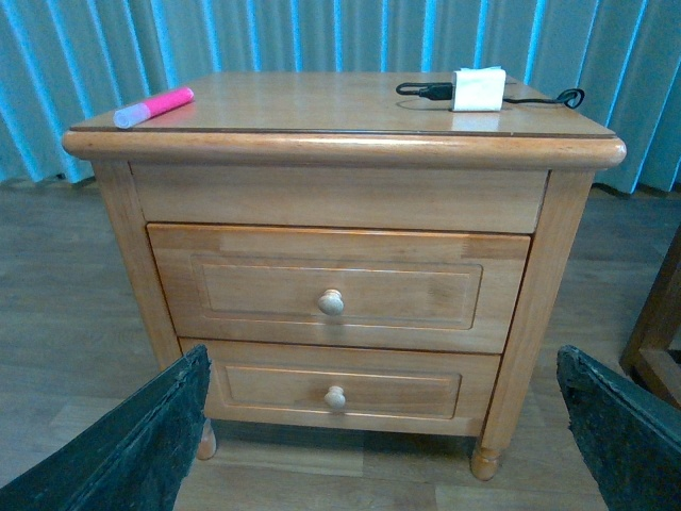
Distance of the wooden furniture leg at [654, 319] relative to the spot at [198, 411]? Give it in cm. 84.2
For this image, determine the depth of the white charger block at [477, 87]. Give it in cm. 40.5
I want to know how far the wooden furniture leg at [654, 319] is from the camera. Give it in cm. 71.4
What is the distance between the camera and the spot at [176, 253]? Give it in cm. 43.2
